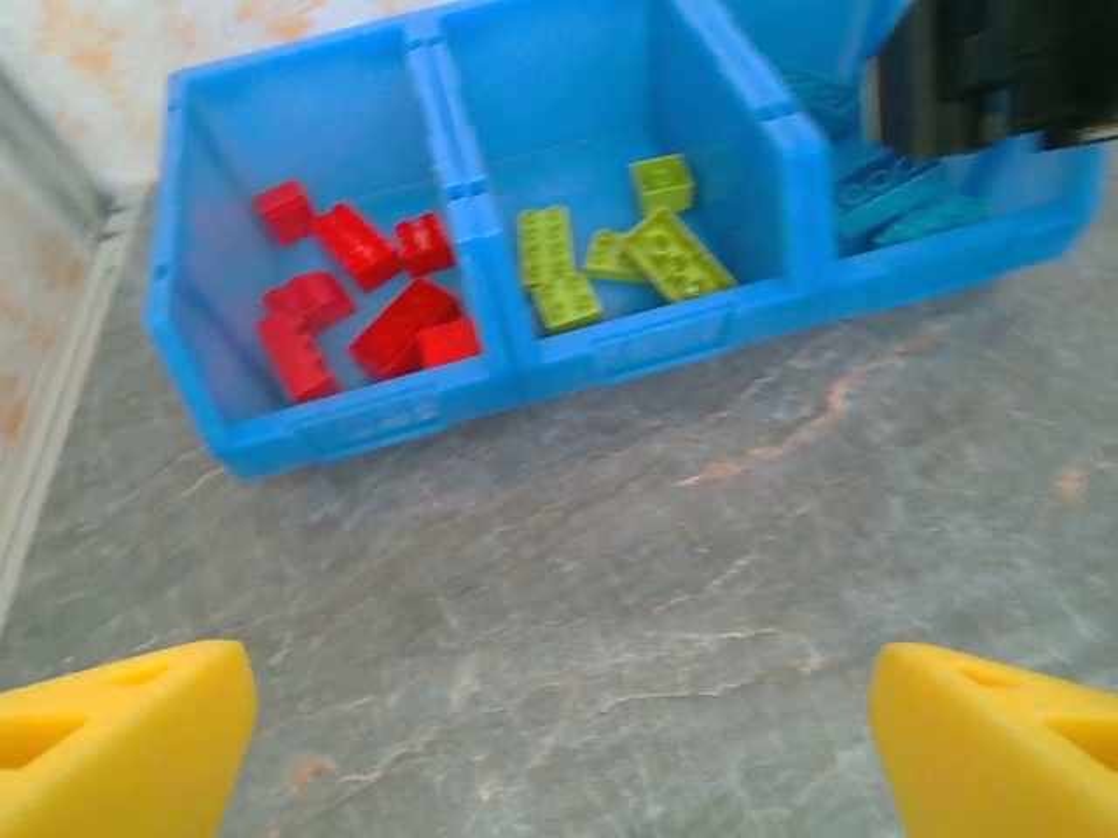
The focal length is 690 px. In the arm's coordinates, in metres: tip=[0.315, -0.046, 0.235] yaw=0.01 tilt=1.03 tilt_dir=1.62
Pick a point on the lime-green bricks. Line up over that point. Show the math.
Lime-green bricks: at (621, 262)
Going straight down, the gripper lands at: (604, 800)
Gap right in the picture: about 0.021 m
Gap up in the picture: about 0.280 m
Picture right, in the arm's axes = (cos(yaw), sin(yaw)) = (cos(0.01), sin(0.01)) = (1.000, 0.010)
Picture up, in the arm's axes = (-sin(yaw), cos(yaw)) = (-0.010, 1.000)
Move = gap right * picture right + gap up * picture up = 0.021 * (1.000, 0.010) + 0.280 * (-0.010, 1.000) = (0.018, 0.280) m
Target = tip + move = (0.315, -0.046) + (0.018, 0.280) = (0.333, 0.234) m
Distance to move = sqrt(0.018^2 + 0.280^2) = 0.281 m
Lined up before the move (within 0.02 m)? 0.281 >= 0.02, so no
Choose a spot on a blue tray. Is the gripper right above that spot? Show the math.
Blue tray: at (350, 428)
Going straight down, the gripper lands at: (604, 800)
Gap right in the picture: about -0.119 m
Gap up in the picture: about 0.160 m
Picture right, in the arm's axes = (cos(yaw), sin(yaw)) = (cos(0.01), sin(0.01)) = (1.000, 0.010)
Picture up, in the arm's axes = (-sin(yaw), cos(yaw)) = (-0.010, 1.000)
Move = gap right * picture right + gap up * picture up = -0.119 * (1.000, 0.010) + 0.160 * (-0.010, 1.000) = (-0.121, 0.159) m
Target = tip + move = (0.315, -0.046) + (-0.121, 0.159) = (0.194, 0.113) m
Distance to move = sqrt((-0.121)^2 + 0.159^2) = 0.200 m
Lined up (within 0.02 m)? 0.200 >= 0.02, so no
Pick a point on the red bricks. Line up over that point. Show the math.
Red bricks: at (364, 254)
Going straight down, the gripper lands at: (604, 800)
Gap right in the picture: about -0.140 m
Gap up in the picture: about 0.303 m
Picture right, in the arm's axes = (cos(yaw), sin(yaw)) = (cos(0.01), sin(0.01)) = (1.000, 0.010)
Picture up, in the arm's axes = (-sin(yaw), cos(yaw)) = (-0.010, 1.000)
Move = gap right * picture right + gap up * picture up = -0.140 * (1.000, 0.010) + 0.303 * (-0.010, 1.000) = (-0.143, 0.302) m
Target = tip + move = (0.315, -0.046) + (-0.143, 0.302) = (0.172, 0.256) m
Distance to move = sqrt((-0.143)^2 + 0.302^2) = 0.334 m
Lined up before the move (within 0.02 m)? 0.334 >= 0.02, so no
